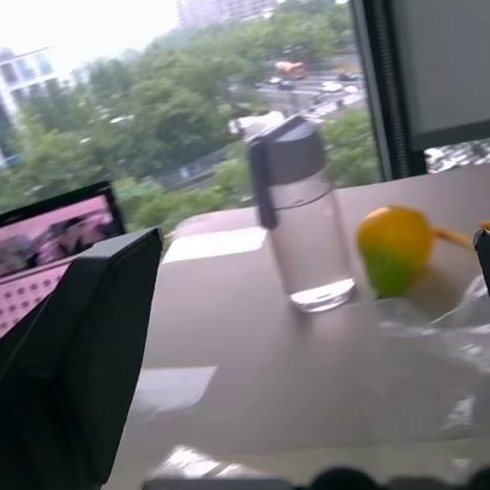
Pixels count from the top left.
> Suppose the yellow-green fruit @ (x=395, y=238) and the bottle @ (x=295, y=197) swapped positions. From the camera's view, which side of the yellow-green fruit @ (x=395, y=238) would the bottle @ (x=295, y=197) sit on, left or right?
right
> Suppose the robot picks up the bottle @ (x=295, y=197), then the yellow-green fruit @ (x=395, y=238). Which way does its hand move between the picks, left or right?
right
